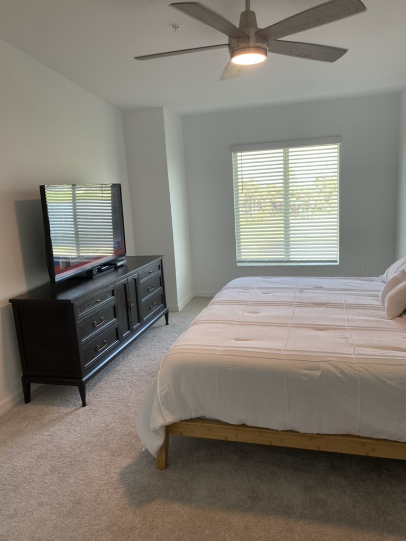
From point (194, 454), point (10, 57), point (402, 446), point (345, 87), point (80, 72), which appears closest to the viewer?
point (402, 446)

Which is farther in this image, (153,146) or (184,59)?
(153,146)

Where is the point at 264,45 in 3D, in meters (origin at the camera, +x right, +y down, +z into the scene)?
(0.34, -1.25, 2.25)

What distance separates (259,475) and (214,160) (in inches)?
166

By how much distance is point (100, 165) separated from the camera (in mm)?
4348

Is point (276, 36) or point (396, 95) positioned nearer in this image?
point (276, 36)

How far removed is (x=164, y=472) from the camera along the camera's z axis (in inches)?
86.9

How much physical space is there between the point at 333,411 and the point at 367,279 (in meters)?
1.91

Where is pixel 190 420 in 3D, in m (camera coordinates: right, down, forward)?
(-0.07, 0.81, 2.19)

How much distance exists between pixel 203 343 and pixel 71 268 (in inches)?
62.9

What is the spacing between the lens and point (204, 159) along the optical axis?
550 centimetres

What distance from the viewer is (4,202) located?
9.62ft

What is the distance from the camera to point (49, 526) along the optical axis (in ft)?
6.18

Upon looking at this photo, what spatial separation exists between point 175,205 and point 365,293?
2.76m

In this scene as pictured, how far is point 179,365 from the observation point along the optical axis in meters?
2.15

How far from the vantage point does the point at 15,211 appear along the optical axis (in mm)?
3039

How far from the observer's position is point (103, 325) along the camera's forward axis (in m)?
3.27

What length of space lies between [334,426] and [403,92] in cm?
419

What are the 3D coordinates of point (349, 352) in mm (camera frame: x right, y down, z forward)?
(748, 419, 2061)

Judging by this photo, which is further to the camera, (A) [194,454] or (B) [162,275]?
(B) [162,275]

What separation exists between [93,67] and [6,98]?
2.65ft

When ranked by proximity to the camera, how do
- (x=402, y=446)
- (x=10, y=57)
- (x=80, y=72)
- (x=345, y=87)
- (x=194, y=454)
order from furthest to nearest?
(x=345, y=87), (x=80, y=72), (x=10, y=57), (x=194, y=454), (x=402, y=446)

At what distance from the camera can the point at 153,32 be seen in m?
2.75
